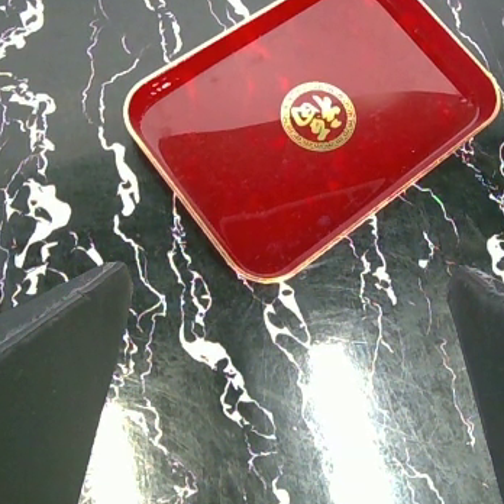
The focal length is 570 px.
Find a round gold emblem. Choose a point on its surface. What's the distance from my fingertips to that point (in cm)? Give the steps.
Where the fingertips would meet: pixel (290, 282), depth ≈ 14.9 cm
Round gold emblem: pixel (316, 113), depth ≈ 41.2 cm
Ahead = object depth - fingertip depth = 41.2 - 14.9 = 26.3 cm
Right of the fingertips ≈ 1.6 cm
Down from the fingertips ≈ -8.9 cm
Distance = sqrt(ahead^2 + right^2 + down^2) = sqrt(26.3^2 + 1.6^2 + (-8.9)^2) = 27.8 cm
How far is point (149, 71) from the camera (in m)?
0.41
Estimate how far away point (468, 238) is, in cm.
40.1
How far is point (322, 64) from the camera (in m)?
0.42
